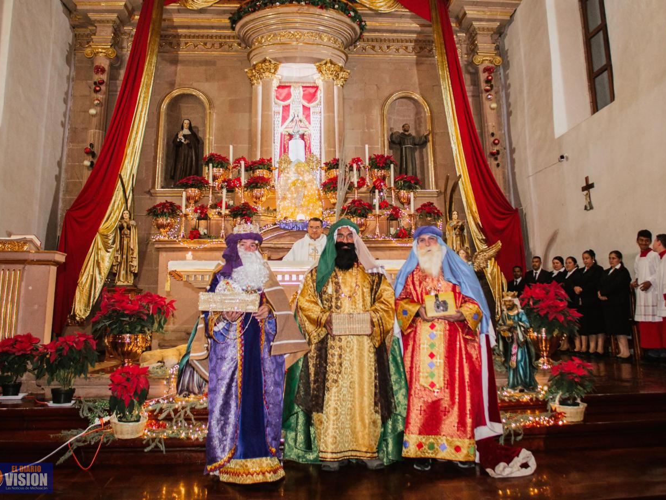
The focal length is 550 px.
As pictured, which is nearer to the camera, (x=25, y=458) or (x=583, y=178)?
(x=25, y=458)

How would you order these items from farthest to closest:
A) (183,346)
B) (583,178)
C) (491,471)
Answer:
(583,178)
(183,346)
(491,471)

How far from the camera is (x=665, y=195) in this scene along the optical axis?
706 centimetres

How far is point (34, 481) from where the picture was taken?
140 inches

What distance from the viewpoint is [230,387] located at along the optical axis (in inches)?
145

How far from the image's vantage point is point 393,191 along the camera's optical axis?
9517 millimetres

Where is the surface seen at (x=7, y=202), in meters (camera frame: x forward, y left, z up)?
(8.60, 5.01, 0.73)

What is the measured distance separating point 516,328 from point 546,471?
164cm

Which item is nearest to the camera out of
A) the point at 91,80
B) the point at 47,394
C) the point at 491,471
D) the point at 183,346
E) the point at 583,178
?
the point at 491,471

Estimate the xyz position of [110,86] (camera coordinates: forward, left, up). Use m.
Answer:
(10.73, 4.29, 3.15)

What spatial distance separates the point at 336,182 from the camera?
914cm

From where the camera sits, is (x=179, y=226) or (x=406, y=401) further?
(x=179, y=226)

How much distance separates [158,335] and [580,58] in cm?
836

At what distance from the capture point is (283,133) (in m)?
10.8

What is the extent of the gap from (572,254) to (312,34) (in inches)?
240

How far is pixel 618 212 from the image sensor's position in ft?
26.2

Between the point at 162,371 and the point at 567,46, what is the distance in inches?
334

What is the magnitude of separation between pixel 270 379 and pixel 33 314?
3.63 meters

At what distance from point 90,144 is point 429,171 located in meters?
6.39

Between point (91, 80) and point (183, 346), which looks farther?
point (91, 80)

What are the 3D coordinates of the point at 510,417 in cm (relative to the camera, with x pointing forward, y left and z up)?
(451, -147, -138)

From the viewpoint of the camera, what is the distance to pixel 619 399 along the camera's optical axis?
15.7 ft

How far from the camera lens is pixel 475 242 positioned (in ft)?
31.2
